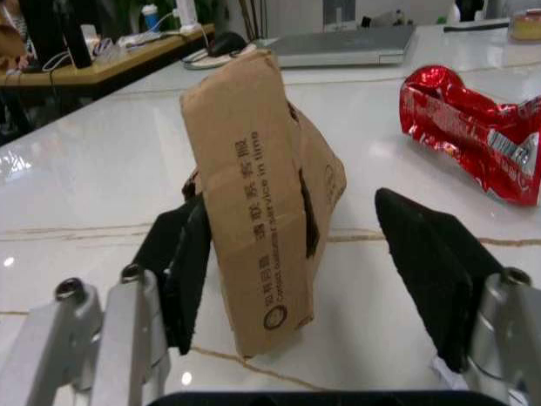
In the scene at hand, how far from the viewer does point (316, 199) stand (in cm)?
13.8

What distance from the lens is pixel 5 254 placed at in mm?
267

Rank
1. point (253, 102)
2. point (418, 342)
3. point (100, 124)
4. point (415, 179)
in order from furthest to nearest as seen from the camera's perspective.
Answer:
point (100, 124) > point (415, 179) > point (418, 342) > point (253, 102)

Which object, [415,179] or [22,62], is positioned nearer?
[415,179]

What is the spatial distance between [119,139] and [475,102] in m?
0.445

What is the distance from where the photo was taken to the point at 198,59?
0.738m

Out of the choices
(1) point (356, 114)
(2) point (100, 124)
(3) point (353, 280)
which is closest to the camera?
(3) point (353, 280)

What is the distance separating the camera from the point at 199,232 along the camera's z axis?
0.108 metres

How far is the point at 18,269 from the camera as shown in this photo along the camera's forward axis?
0.247m

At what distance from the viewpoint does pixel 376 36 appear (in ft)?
1.740

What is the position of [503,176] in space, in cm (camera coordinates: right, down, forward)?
(15.7, -1.3, 18.9)

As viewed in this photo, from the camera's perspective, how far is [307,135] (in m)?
0.145

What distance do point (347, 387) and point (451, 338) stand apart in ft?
0.212

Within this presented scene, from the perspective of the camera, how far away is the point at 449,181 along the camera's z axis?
228 millimetres

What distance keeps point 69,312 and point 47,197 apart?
0.341 metres

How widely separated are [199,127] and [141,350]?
0.211ft

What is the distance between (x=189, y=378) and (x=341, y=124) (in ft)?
0.873

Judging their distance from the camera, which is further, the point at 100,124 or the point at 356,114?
the point at 100,124

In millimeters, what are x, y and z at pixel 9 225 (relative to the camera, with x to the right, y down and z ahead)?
(-288, 18, 305)

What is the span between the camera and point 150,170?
1.110 feet

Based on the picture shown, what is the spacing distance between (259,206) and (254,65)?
41 mm

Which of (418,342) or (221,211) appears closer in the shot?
(221,211)

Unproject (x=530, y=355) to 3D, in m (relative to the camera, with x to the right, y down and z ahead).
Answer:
(0.057, 0.025, 0.062)
